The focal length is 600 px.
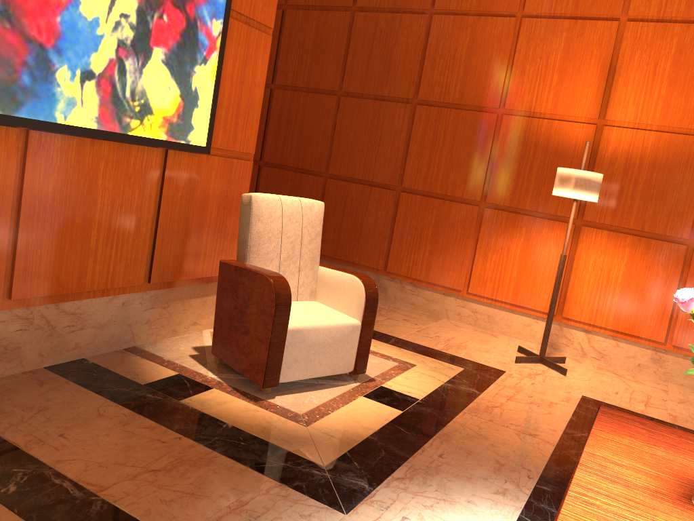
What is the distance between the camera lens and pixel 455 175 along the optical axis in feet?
17.4

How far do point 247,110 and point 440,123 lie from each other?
2162 millimetres

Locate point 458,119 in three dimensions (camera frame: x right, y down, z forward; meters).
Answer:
(0.98, -1.02, 5.27)

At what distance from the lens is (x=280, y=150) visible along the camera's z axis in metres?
6.17

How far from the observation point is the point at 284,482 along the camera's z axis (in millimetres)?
2250

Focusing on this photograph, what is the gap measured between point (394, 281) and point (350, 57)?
218 cm

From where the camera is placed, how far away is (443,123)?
533 centimetres

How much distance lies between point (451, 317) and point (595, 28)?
2.65m

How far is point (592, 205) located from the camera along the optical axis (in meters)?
4.76

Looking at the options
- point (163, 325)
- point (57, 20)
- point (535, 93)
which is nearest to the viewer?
point (57, 20)

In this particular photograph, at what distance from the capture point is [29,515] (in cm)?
182

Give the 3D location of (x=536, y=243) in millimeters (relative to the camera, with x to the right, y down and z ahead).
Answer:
(1567, 56, 4969)

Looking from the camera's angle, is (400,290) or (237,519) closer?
(237,519)

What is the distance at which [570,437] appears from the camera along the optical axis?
124 inches

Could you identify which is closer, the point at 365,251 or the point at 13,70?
the point at 13,70

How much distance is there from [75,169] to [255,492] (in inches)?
65.7

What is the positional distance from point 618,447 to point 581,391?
2.39 metres

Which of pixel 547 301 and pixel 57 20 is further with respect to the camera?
pixel 547 301

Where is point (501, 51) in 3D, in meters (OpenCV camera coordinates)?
(1.31, -1.56, 5.07)

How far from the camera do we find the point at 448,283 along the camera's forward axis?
5.34 meters

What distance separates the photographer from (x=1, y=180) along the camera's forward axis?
250 cm

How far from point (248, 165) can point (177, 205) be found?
64cm

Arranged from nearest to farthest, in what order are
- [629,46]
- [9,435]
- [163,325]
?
[9,435], [163,325], [629,46]
